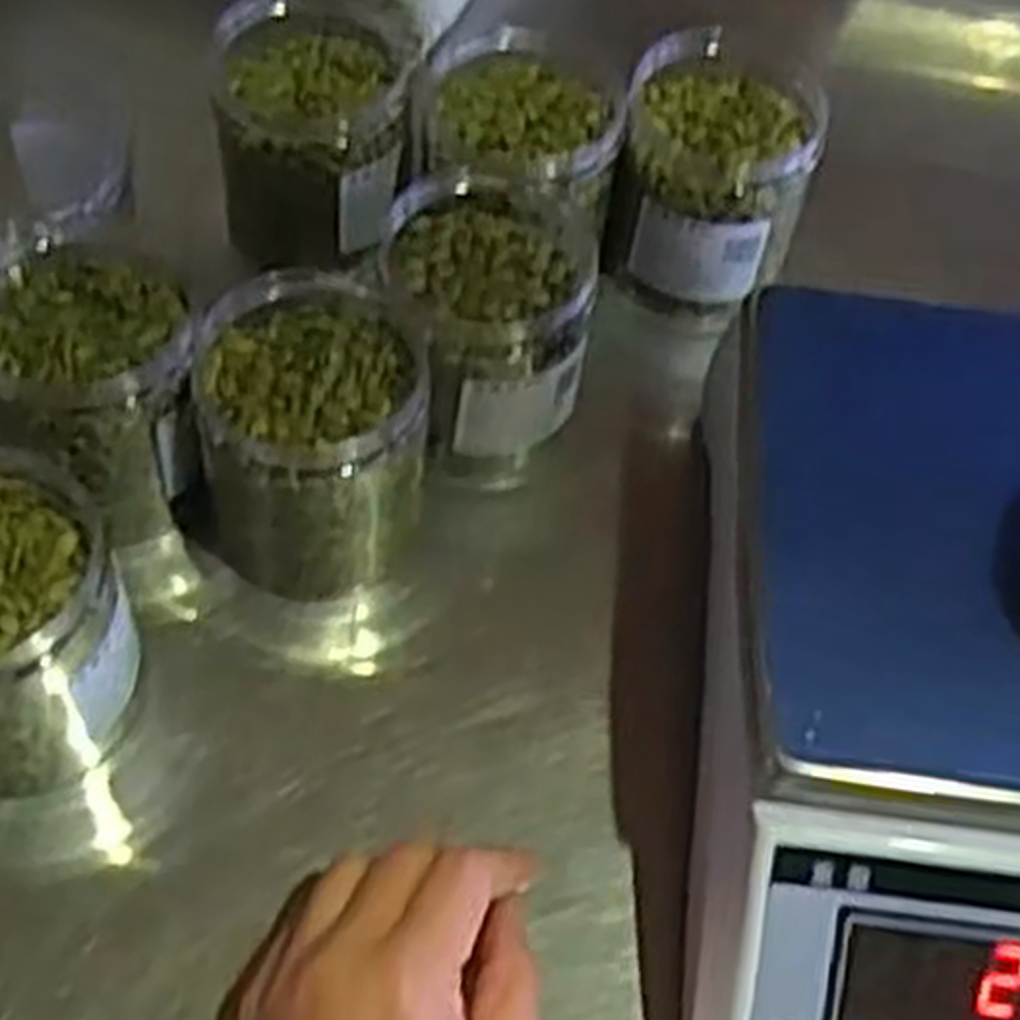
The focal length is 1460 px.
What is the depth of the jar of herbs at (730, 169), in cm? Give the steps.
Edges: (715, 25), (715, 310)
Actual size ≈ 12.8 cm
Apparent size = 310 - 25 = 285 px
Depth = focal length * actual size / apparent size = 1460 * 12.8 / 285 = 65.6 cm
